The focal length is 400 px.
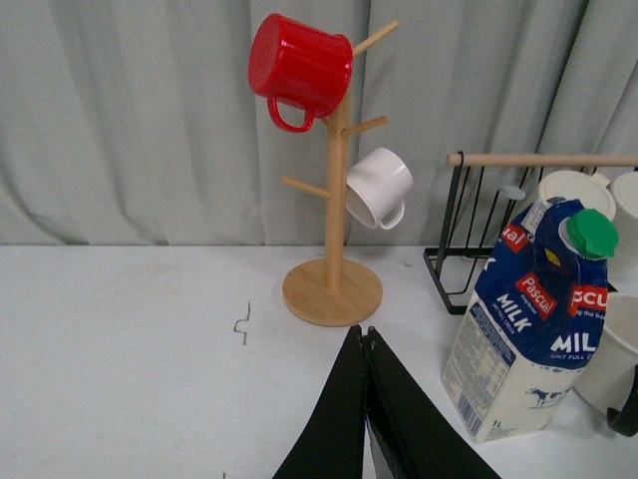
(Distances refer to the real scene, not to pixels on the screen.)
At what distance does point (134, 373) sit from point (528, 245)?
38.5cm

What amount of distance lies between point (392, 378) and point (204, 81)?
17.55 inches

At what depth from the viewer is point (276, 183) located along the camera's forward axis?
0.516m

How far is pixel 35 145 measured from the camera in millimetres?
484

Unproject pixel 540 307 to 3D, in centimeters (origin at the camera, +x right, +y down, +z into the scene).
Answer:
(16.1, 4.5, 28.6)

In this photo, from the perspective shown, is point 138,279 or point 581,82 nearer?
point 581,82

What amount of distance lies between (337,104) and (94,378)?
14.04 inches

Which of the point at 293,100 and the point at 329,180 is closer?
the point at 293,100

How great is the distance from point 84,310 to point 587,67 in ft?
2.125

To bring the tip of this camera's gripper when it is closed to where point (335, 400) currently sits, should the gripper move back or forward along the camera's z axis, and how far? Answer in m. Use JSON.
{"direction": "back", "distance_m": 0.029}

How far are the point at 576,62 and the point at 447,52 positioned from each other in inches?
5.83

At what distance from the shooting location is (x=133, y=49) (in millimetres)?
418

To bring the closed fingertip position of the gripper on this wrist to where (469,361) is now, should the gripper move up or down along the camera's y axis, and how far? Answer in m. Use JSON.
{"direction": "down", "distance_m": 0.081}

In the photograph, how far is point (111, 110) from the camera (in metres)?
0.468

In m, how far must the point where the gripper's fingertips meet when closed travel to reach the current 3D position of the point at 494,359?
0.254

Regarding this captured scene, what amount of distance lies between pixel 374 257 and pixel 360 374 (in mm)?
508

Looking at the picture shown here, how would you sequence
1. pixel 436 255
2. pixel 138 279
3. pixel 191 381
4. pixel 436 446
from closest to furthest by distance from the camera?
pixel 436 446 < pixel 191 381 < pixel 138 279 < pixel 436 255

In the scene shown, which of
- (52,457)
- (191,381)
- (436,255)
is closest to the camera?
(52,457)

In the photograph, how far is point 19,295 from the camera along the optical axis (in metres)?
0.498

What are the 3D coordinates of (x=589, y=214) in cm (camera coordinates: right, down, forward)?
(17.2, -2.0, 25.1)

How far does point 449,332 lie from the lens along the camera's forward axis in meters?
0.459

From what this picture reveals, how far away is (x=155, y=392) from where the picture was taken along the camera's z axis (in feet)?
1.254

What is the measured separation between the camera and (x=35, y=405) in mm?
367

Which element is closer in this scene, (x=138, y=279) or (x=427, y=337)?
(x=427, y=337)

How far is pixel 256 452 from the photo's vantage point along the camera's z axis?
1.097 ft

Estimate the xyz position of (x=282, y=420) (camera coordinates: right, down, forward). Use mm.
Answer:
(-33, 159, 360)

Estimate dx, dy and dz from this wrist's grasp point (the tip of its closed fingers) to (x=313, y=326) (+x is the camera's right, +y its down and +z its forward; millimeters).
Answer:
(-15, 73, 360)
